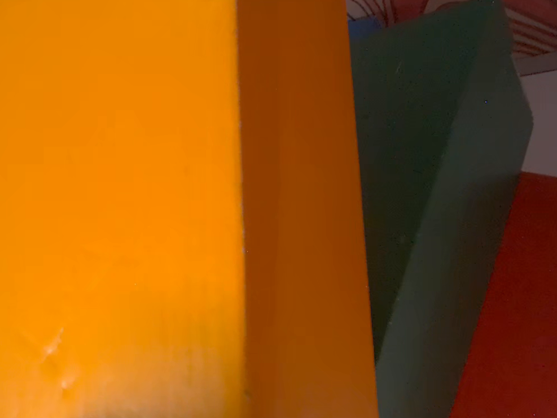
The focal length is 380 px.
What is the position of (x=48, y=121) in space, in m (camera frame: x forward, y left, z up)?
(0.107, 0.071, 0.026)

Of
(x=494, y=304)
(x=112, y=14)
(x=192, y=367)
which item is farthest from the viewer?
(x=494, y=304)

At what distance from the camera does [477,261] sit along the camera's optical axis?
290mm

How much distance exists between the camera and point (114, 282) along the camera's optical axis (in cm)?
8.8

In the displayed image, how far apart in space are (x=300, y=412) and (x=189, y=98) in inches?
3.04

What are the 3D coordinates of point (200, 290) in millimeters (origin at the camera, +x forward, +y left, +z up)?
(82, 18, -17)

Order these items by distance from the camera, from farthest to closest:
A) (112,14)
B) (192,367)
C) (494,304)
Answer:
1. (494,304)
2. (112,14)
3. (192,367)

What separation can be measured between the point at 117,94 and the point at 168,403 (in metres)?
0.074

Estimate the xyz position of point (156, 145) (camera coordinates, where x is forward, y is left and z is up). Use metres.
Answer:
(0.089, 0.030, 0.014)

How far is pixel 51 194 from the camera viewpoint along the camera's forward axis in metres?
0.102

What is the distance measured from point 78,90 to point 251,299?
0.248 feet

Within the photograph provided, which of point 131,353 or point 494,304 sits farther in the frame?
point 494,304

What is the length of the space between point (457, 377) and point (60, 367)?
27.2 cm

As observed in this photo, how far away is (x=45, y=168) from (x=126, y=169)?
1.40 inches

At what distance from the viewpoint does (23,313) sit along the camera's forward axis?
102 mm

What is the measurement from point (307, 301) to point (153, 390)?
4.5cm

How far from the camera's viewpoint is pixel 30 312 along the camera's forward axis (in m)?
0.100

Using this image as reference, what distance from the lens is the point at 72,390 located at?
8.9 centimetres

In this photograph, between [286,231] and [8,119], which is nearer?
[286,231]

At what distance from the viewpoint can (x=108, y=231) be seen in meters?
0.091

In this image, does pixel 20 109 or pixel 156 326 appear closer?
pixel 156 326

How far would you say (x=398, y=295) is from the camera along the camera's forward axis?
0.690 feet

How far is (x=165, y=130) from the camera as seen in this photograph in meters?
0.089
